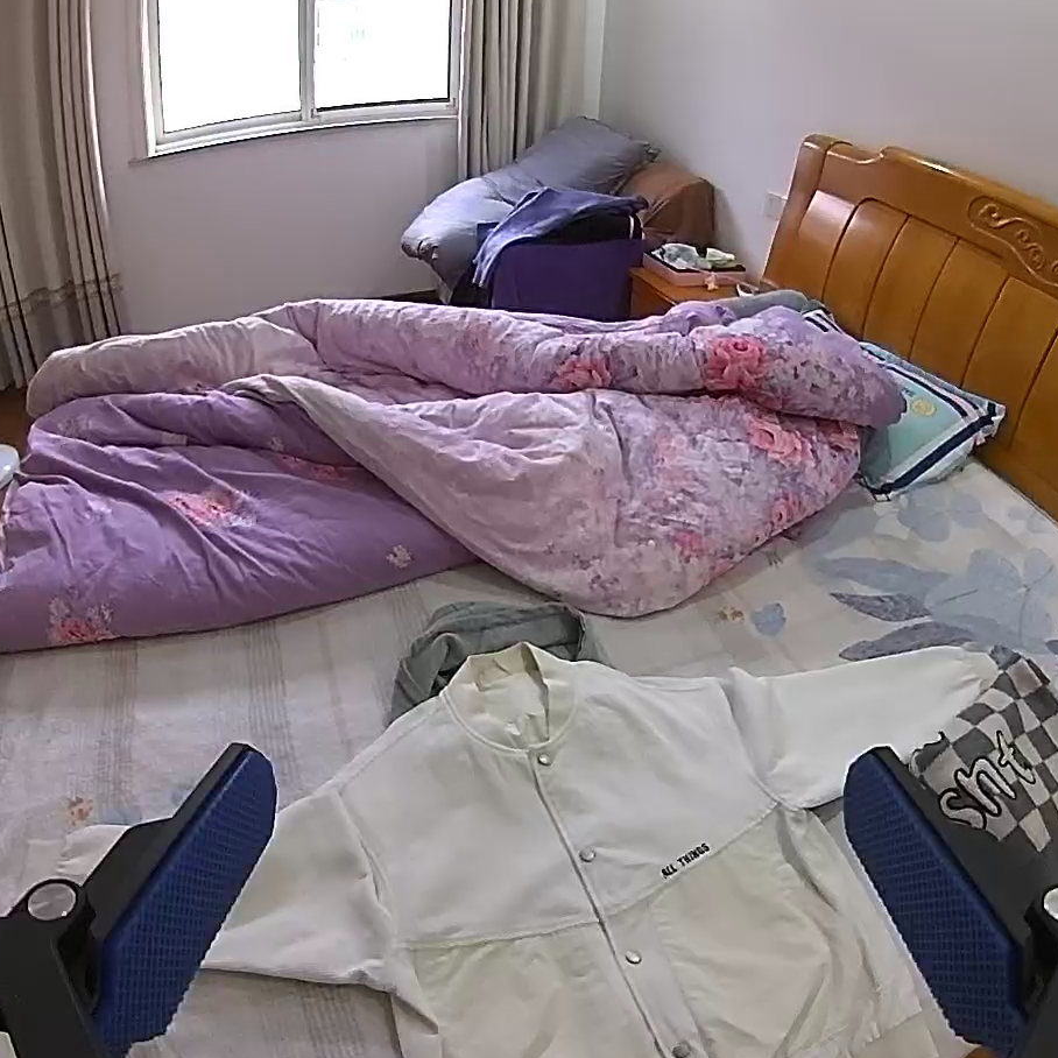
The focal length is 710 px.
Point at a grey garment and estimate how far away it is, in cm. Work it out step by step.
Pixel: (491, 642)
Edges: (397, 670), (575, 613)
Size in the image = √((575 − 397)² + (670 − 613)²) = 187 px
Real size ≈ 25.3 cm
Distance = focal length × real size / size in the image = 710 × 25.3 / 187 = 96.1 cm
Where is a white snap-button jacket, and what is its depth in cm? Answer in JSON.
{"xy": [619, 910], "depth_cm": 65.9}
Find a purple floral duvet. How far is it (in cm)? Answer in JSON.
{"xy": [444, 456], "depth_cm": 101.5}
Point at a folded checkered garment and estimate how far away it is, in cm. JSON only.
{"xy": [1038, 782], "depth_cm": 65.4}
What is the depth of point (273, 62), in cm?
237.0
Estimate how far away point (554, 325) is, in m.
1.360
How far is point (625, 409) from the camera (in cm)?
116.2
